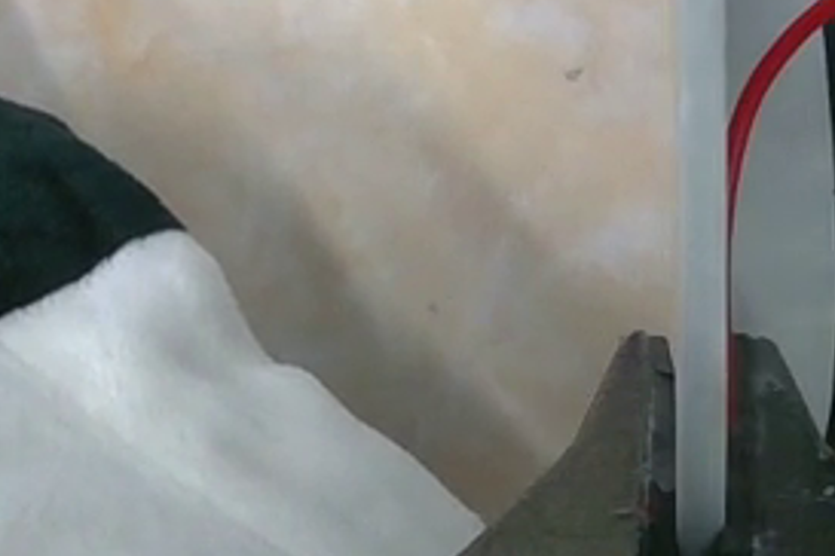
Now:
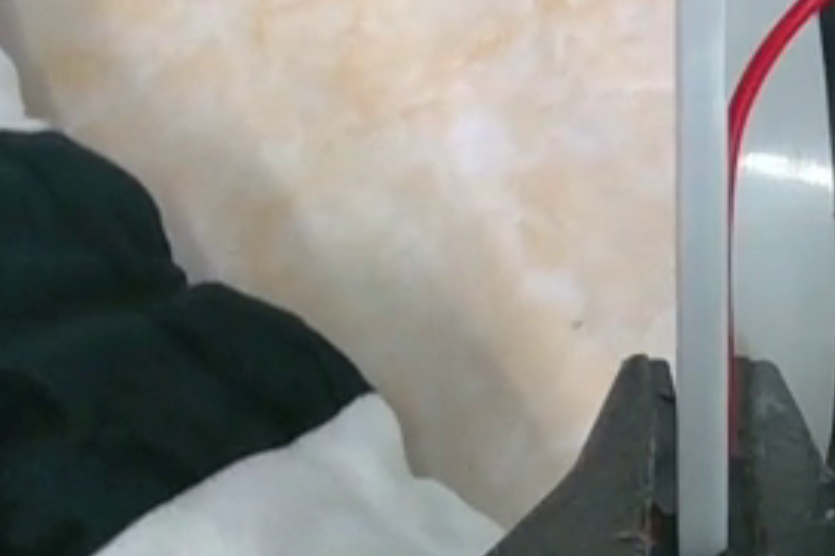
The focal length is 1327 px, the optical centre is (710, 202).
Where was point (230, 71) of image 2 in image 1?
out of view
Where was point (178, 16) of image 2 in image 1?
out of view
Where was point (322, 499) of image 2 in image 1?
out of view
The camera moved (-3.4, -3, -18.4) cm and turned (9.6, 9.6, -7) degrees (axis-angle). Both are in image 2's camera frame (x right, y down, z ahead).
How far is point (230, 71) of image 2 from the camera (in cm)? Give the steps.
In image 1: out of view, so can't triangulate
Estimated depth ≈ 52.1 cm
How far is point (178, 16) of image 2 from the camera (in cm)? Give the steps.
In image 1: out of view, so can't triangulate
Estimated depth ≈ 52.9 cm
